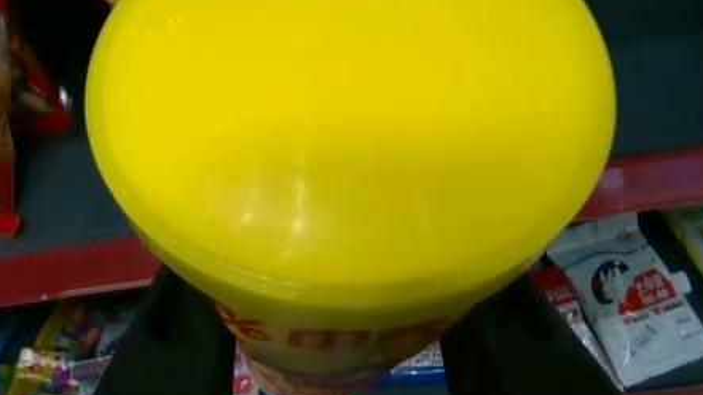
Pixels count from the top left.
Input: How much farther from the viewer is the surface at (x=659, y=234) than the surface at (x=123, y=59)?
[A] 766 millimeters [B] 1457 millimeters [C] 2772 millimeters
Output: [A] 766 millimeters
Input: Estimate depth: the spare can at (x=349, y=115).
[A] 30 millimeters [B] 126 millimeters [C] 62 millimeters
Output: [C] 62 millimeters
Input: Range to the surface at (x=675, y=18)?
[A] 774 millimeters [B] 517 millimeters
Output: [B] 517 millimeters
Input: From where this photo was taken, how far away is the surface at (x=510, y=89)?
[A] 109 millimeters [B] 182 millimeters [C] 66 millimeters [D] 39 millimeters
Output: [C] 66 millimeters
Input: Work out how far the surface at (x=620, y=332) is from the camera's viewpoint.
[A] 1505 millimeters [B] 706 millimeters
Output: [B] 706 millimeters
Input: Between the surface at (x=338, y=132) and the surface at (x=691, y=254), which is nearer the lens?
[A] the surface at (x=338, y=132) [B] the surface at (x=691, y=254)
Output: [A] the surface at (x=338, y=132)
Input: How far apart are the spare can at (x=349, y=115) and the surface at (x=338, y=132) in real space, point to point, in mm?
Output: 3 millimeters
